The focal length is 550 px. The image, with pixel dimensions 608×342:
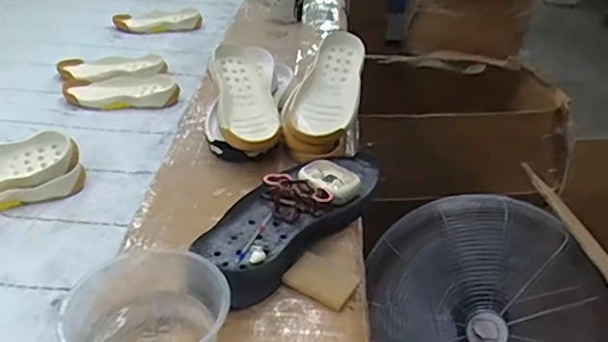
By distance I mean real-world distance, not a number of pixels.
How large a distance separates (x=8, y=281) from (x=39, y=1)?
1157 mm

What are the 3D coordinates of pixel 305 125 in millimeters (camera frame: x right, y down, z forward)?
(2, -66, 793)

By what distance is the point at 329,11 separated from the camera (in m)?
1.43

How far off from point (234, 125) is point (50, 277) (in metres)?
0.31

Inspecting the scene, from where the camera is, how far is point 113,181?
0.81 metres

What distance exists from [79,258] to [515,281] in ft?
2.81

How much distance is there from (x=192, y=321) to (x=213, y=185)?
0.25m

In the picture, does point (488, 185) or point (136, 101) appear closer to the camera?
point (136, 101)

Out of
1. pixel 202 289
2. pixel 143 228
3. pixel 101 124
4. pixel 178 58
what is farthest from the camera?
pixel 178 58

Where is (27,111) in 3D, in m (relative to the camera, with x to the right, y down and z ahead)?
(-0.494, -0.106, 0.981)

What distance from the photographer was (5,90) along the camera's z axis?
3.516 feet

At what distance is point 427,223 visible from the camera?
115.5 centimetres

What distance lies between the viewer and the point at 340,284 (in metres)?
0.59

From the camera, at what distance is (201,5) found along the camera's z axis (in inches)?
60.56

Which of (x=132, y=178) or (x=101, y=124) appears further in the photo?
(x=101, y=124)

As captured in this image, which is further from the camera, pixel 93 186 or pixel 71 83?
pixel 71 83

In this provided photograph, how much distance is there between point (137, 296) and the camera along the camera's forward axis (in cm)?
52.0

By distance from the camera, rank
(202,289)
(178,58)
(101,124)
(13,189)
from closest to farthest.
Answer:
(202,289), (13,189), (101,124), (178,58)

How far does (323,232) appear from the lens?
2.095 feet

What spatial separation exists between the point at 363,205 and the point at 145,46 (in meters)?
0.68

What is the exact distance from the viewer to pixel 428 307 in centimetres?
123.6

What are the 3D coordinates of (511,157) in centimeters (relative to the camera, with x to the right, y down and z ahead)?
(52.9, -3.3, 140.2)

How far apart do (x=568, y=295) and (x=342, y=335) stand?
2.574 feet
